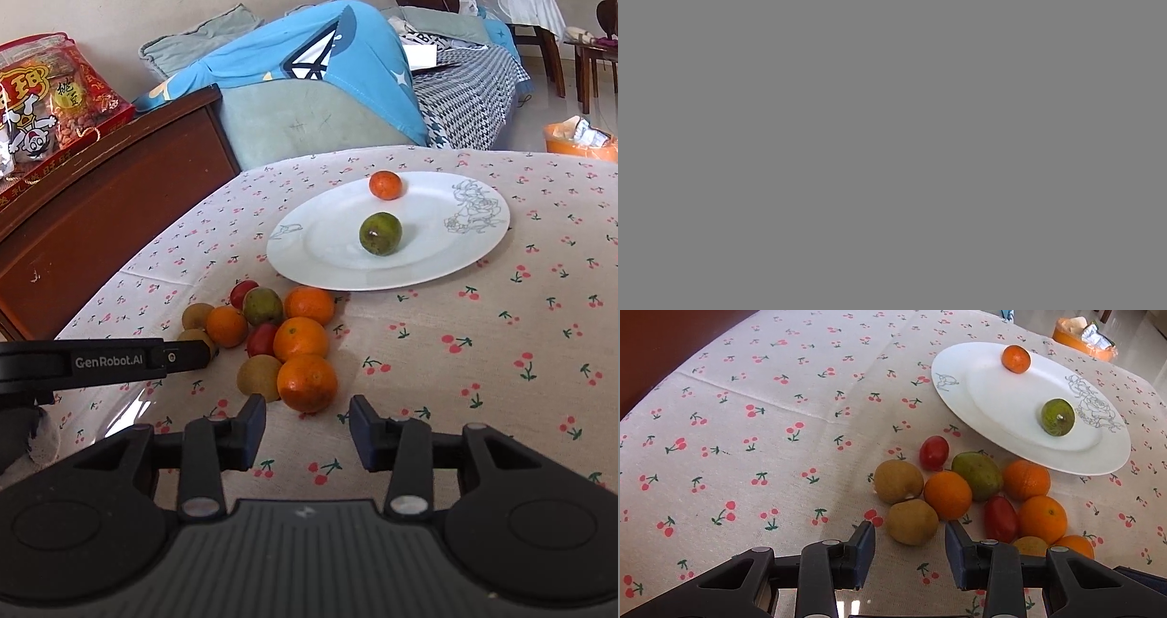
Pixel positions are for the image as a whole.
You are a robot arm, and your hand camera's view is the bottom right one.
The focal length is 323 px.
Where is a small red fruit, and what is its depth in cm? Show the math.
Location: (934, 453)
Edges: (927, 470), (940, 437)
Apparent span = √((940 - 927)² + (470 - 437)²) = 35 px
Actual span ≈ 2.5 cm
Depth = focal length × actual span / apparent span = 323 × 2.5 / 35 = 23.1 cm
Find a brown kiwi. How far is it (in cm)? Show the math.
Location: (912, 522)
Edges: (886, 531), (937, 516)
Apparent span = √((937 - 886)² + (531 - 516)²) = 53 px
Actual span ≈ 2.9 cm
Depth = focal length × actual span / apparent span = 323 × 2.9 / 53 = 17.7 cm
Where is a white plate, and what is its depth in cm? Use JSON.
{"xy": [980, 412], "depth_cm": 26.0}
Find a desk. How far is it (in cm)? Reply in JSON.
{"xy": [748, 394], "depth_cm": 24.0}
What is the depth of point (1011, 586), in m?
0.073
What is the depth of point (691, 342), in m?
0.264
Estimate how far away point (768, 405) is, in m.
0.236
